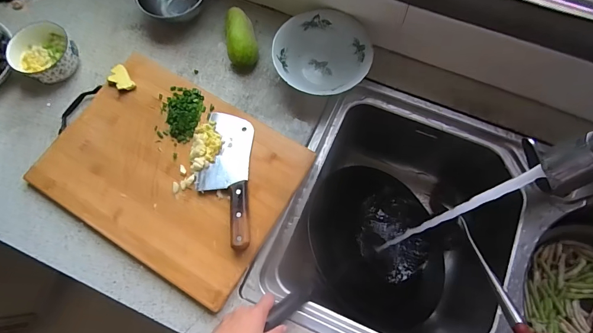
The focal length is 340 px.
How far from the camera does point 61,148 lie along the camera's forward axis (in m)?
0.59

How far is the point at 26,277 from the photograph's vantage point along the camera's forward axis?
1123mm

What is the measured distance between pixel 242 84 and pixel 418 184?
448 millimetres

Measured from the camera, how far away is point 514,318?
0.44 meters

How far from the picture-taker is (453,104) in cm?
59.6

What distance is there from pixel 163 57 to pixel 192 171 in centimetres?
25.5

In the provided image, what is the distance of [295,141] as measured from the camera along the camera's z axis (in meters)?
0.58

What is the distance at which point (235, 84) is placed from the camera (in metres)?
0.64

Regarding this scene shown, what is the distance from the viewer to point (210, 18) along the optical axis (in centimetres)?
67.4

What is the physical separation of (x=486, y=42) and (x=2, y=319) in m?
1.51

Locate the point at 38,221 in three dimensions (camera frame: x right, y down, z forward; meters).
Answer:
(-0.421, 0.090, 0.572)

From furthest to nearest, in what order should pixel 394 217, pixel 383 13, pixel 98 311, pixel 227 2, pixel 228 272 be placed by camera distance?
pixel 98 311
pixel 394 217
pixel 227 2
pixel 383 13
pixel 228 272

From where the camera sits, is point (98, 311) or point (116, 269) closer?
point (116, 269)

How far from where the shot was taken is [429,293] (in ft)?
2.16

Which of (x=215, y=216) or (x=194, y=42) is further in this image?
(x=194, y=42)

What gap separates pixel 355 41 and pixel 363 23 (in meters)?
0.04

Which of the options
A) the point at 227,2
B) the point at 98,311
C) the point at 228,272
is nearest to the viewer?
the point at 228,272

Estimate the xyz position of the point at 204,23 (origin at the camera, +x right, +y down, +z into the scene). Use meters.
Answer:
(-0.179, -0.279, 0.675)

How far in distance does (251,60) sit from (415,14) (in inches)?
11.49

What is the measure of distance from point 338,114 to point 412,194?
0.897 feet

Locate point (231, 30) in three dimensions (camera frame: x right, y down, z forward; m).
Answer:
(-0.114, -0.241, 0.612)

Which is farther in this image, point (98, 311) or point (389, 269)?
point (98, 311)

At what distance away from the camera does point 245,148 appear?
1.880 feet
